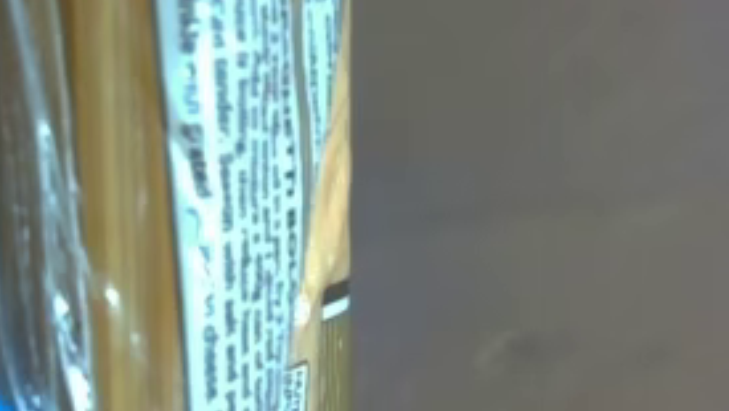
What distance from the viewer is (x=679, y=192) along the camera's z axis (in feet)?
0.824

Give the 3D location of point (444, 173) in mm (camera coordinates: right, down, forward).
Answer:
(22, -9, 269)

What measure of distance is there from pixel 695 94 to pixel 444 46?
6.4 centimetres

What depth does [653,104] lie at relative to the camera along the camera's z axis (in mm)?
247

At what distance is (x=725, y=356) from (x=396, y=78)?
0.390 feet

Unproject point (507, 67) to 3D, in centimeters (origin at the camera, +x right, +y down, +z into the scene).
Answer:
(3.7, -3.7, 25.5)

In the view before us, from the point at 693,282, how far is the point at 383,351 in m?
0.092

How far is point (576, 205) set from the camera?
0.260 meters

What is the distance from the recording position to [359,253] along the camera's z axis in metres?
0.285

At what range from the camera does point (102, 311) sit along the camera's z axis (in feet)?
0.189

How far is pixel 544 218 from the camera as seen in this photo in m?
0.264

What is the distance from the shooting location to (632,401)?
0.892 ft

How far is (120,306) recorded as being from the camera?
0.058 meters

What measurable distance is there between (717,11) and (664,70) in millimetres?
17

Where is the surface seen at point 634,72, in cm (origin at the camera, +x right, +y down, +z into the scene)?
(6.6, -3.3, 24.6)

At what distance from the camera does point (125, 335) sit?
0.192 feet
